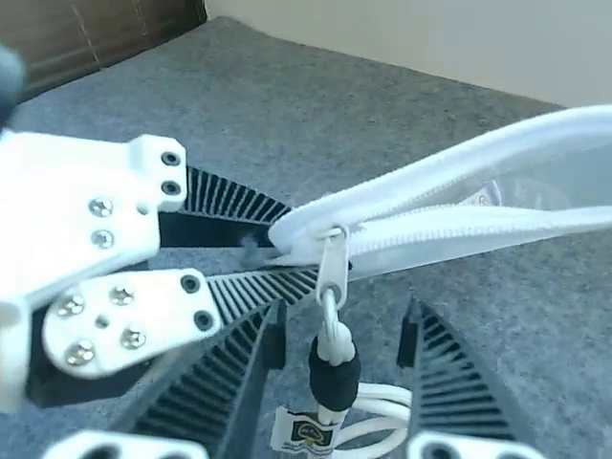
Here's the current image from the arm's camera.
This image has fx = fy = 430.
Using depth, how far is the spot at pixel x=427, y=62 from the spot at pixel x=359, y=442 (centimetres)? 42.1 centimetres
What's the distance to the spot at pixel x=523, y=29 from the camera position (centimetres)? 41.1 centimetres
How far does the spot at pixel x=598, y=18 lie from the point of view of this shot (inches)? 14.4 inches
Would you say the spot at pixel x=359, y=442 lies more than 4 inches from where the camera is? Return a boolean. True
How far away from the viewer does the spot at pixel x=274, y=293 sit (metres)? 0.151 metres
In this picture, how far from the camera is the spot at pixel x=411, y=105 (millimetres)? 453 millimetres
